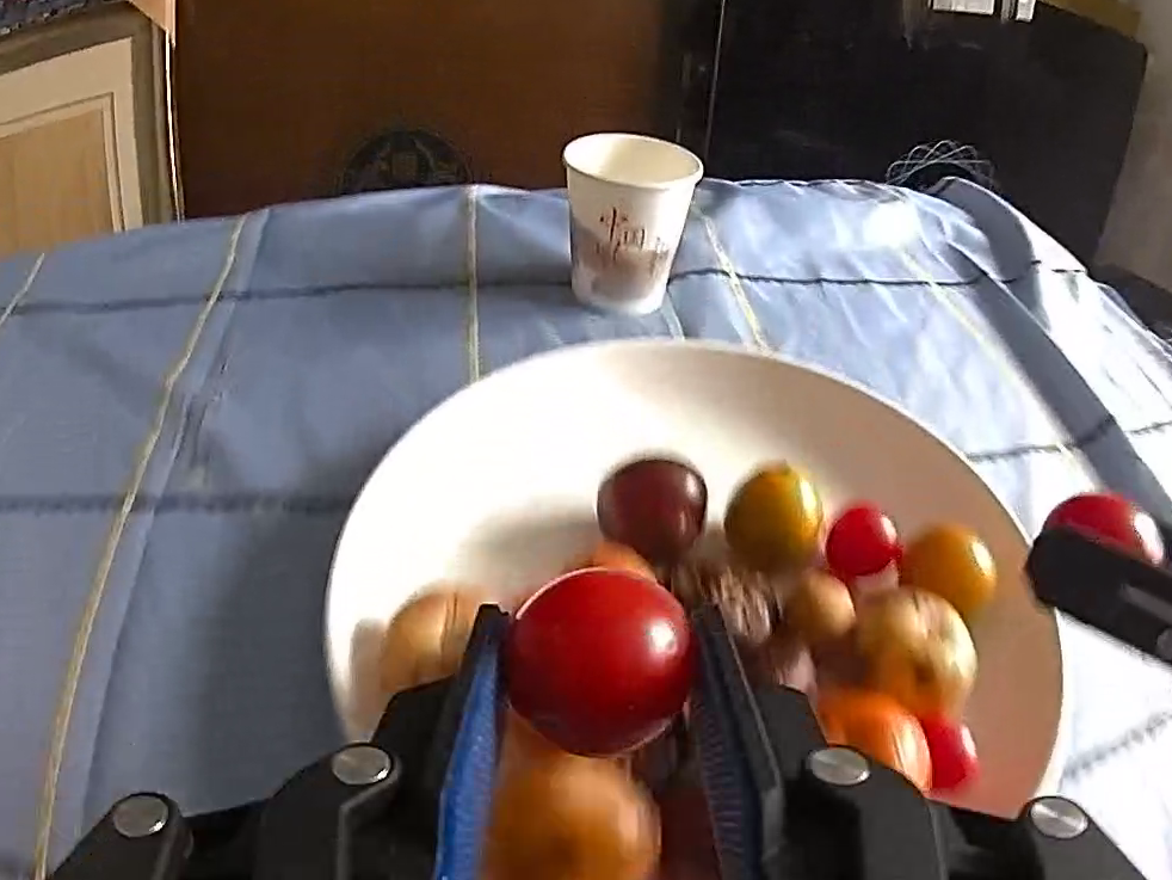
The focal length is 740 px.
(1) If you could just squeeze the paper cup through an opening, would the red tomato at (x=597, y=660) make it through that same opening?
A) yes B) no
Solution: A)
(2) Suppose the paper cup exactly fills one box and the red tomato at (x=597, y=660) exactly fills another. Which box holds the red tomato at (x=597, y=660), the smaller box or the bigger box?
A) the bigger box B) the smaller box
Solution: B)
